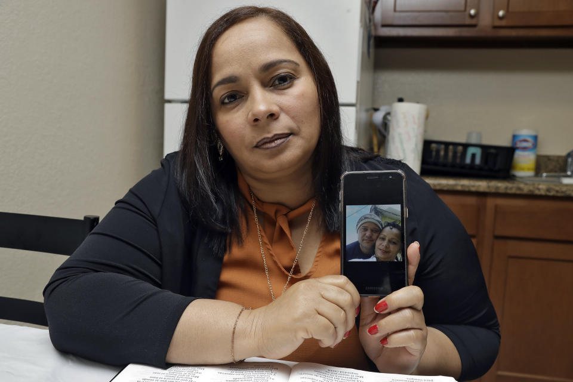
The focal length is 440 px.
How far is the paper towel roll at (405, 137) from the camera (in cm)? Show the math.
Edges: (424, 104), (416, 173)
True size ≈ 30.5 cm
Size in pixels = √((424 − 416)² + (173 − 104)²) = 69 px
Depth = focal length × true size / size in pixels = 440 × 30.5 / 69 = 194.5 cm
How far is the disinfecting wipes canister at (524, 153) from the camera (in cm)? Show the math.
Edges: (525, 129), (525, 176)
True size ≈ 23.5 cm
Size in pixels = 176 − 129 = 47 px
Depth = focal length × true size / size in pixels = 440 × 23.5 / 47 = 220.0 cm
